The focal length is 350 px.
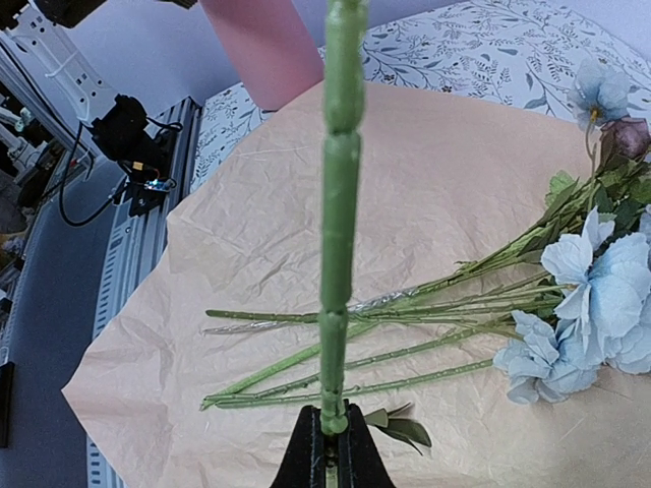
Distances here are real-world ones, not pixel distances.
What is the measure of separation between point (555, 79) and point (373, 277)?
13.69 inches

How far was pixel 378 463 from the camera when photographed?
64 mm

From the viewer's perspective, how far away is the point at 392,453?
20.2 cm

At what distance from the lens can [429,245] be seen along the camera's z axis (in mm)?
285

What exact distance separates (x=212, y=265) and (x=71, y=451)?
0.310 metres

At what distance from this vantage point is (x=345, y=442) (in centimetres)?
7.0

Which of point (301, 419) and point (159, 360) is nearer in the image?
point (301, 419)

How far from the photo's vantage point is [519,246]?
227mm

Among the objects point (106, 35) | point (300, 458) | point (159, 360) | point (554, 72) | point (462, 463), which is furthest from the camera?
point (106, 35)

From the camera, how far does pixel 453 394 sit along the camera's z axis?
0.213 meters

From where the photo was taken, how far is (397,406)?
222 millimetres

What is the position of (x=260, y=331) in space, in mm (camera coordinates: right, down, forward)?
(-59, 79, 296)

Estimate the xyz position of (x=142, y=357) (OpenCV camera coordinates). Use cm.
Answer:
(-19.1, 11.9, 31.1)

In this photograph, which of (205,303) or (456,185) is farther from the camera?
(205,303)

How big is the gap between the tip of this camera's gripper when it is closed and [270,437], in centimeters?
18.3

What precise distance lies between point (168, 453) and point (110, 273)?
0.933 ft

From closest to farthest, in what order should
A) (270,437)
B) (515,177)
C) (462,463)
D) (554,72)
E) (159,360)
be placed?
(462,463) < (270,437) < (515,177) < (159,360) < (554,72)

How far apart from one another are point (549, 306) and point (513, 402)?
0.232ft

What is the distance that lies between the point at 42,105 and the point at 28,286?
39.0 centimetres

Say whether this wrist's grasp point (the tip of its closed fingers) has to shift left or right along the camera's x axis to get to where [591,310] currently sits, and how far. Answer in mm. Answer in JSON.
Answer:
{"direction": "right", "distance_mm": 136}

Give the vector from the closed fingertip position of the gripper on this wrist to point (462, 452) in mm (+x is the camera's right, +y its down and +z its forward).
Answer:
(87, 85, 93)

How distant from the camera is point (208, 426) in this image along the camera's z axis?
26.2 centimetres

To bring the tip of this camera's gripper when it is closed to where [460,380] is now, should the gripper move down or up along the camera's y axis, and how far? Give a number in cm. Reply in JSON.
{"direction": "down", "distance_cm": 4.4}

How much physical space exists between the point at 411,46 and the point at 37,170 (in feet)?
4.340

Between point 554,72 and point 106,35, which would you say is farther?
point 106,35

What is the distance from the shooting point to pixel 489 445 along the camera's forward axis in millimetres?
184

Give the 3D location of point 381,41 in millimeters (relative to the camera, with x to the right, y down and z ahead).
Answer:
(91, -338, 511)
